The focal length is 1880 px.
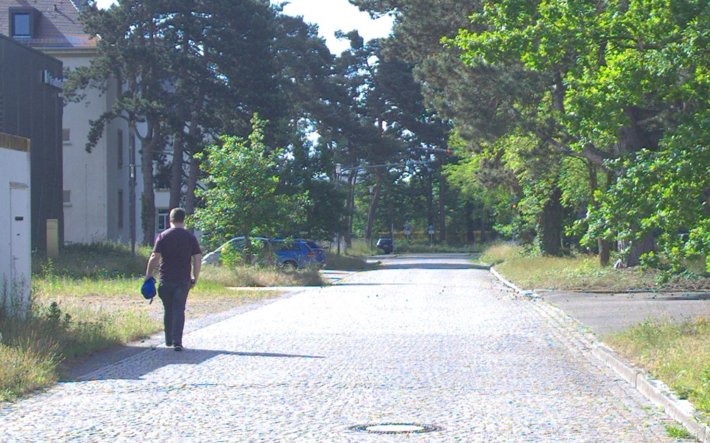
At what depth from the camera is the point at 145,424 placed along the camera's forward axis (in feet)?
50.0

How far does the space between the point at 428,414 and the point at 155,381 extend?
382 cm

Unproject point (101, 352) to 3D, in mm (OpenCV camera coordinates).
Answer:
(-3118, 1603, 23171)

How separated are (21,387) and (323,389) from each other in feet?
9.47

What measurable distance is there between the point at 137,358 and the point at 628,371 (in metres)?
5.81

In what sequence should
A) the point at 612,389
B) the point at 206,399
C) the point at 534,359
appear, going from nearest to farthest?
the point at 206,399 → the point at 612,389 → the point at 534,359

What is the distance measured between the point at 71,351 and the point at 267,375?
2.81 meters

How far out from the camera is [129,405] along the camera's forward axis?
16678mm

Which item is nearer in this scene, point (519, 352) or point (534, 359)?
point (534, 359)

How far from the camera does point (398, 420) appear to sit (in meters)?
15.7

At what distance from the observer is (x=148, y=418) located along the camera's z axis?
15730 millimetres

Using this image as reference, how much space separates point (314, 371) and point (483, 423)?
5.07 m

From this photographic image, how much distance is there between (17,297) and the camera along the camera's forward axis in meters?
24.9

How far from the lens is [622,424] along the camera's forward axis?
15.4 metres

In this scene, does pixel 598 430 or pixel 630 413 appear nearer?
pixel 598 430

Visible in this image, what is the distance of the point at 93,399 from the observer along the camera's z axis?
17145 mm

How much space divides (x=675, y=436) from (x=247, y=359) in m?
8.58

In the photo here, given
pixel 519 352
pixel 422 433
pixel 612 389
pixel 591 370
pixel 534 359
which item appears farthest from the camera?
pixel 519 352

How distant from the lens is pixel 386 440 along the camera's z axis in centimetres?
1401

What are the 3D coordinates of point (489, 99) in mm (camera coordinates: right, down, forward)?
(3214, -2880, 44774)

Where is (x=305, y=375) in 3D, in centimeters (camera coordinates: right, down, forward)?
(-52, 160, 1964)

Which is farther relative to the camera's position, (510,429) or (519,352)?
(519,352)

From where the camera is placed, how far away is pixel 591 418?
16.0 m
